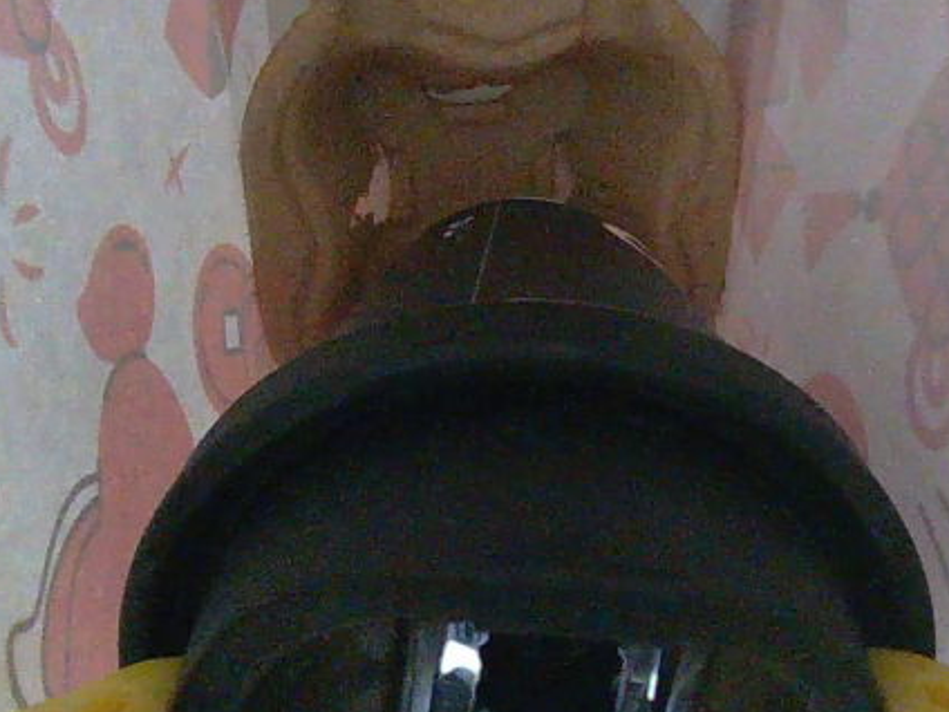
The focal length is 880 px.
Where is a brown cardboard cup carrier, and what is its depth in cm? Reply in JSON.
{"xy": [468, 41], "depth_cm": 16.5}
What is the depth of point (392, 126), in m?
0.181
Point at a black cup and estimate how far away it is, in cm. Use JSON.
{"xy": [522, 265], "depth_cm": 12.2}
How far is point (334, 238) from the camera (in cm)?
18.0
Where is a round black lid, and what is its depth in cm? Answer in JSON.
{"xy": [533, 511], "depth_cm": 7.0}
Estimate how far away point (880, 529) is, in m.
0.085
